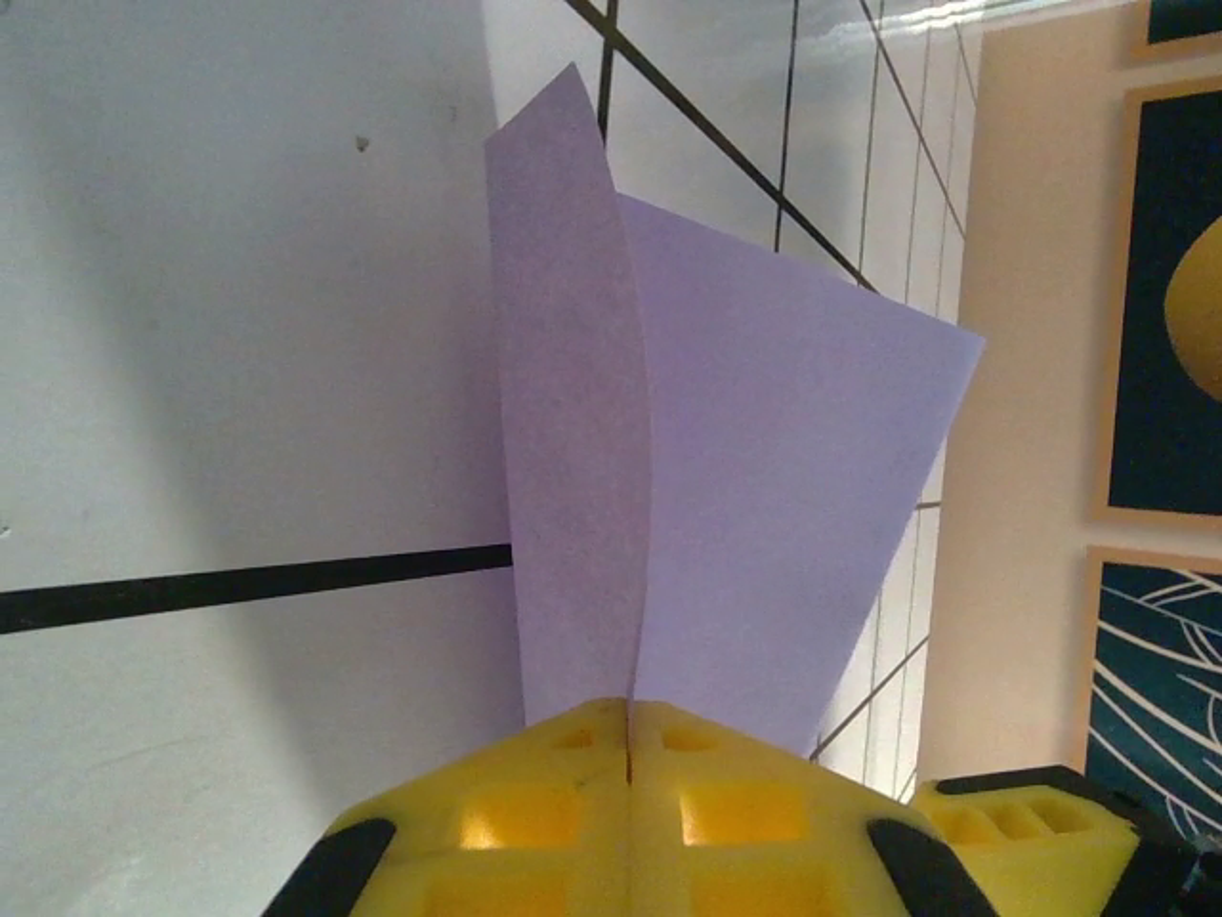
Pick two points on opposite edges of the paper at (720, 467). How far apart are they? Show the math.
True span ≈ 7.4 cm
Endpoints: (502, 374), (897, 544)
Span in the image = √((897 − 502)² + (544 − 374)²) = 430 px
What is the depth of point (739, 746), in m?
0.08
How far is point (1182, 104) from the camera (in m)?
0.56
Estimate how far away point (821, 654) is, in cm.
13.9
